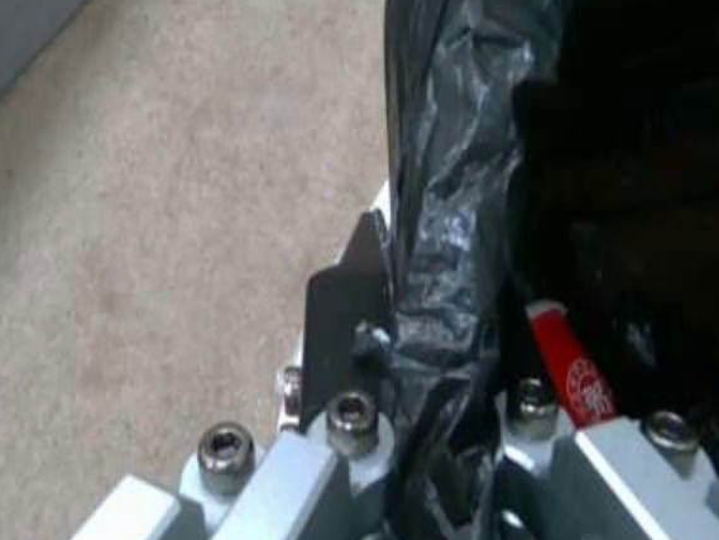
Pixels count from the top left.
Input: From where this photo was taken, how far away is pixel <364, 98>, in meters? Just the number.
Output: 0.527
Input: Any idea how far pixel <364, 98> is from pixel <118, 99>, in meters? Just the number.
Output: 0.224
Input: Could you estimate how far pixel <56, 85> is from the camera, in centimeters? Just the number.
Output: 55.7
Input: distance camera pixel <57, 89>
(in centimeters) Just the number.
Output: 55.5
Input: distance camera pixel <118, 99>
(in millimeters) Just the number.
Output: 545
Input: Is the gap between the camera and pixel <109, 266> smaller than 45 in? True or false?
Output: True
